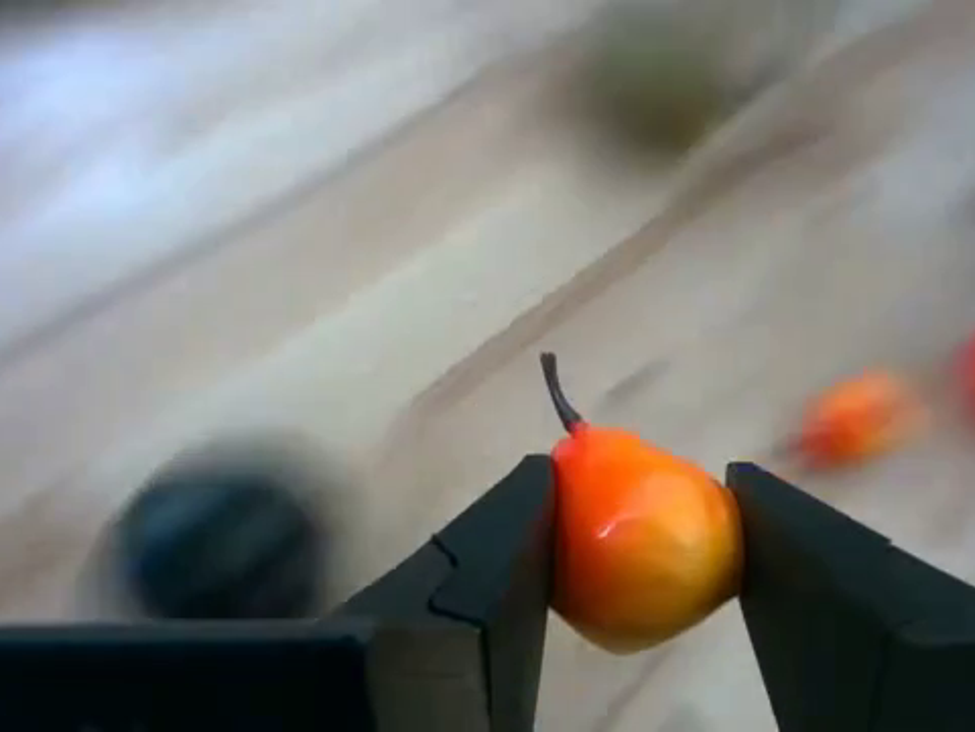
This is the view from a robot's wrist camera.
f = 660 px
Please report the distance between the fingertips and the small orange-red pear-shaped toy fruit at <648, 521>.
About 0.8 inches from the small orange-red pear-shaped toy fruit at <648, 521>.
